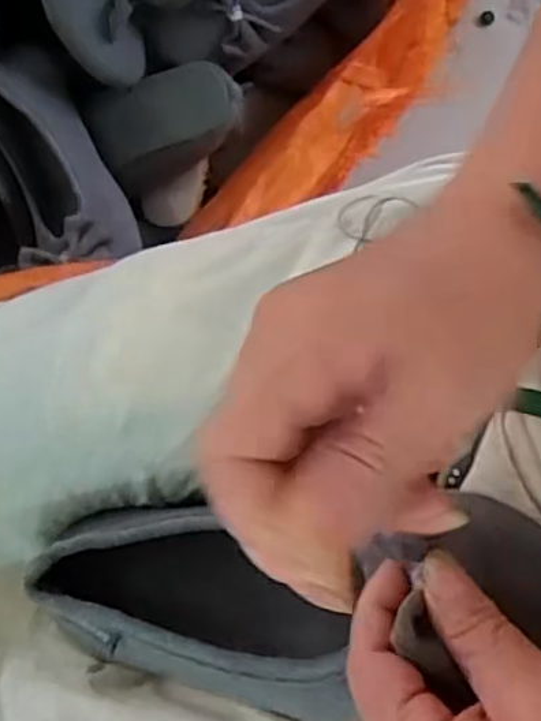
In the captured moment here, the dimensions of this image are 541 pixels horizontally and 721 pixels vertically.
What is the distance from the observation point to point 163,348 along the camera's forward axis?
0.359m

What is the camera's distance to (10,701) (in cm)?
37.0

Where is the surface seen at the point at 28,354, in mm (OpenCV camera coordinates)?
(-110, -3, 363)

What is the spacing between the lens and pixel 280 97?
2.378 ft

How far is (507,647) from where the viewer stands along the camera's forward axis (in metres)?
0.268

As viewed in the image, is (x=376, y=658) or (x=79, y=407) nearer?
(x=376, y=658)

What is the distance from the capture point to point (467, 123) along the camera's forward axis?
584 mm

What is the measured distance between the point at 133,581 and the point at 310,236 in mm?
187

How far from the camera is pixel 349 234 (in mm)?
386

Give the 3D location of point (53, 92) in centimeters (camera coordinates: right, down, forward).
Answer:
(-18.4, -22.8, 66.1)

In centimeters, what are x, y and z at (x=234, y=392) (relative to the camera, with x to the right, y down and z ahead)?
(-0.9, 0.8, 20.4)

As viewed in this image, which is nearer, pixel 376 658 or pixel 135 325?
pixel 376 658

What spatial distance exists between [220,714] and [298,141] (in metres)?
0.417

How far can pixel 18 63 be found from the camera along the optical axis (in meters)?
0.651

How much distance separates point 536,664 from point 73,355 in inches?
8.76

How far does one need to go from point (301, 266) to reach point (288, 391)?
18.6 cm

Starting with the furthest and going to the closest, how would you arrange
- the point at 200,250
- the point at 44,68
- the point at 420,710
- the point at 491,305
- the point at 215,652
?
the point at 44,68, the point at 200,250, the point at 215,652, the point at 420,710, the point at 491,305

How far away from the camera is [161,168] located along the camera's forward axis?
67.9 centimetres

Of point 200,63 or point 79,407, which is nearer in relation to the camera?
point 79,407

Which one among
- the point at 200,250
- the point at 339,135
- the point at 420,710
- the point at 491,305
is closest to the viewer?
the point at 491,305

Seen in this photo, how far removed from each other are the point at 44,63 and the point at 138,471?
0.436 metres

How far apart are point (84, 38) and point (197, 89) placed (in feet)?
0.315

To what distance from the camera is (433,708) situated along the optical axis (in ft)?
0.855
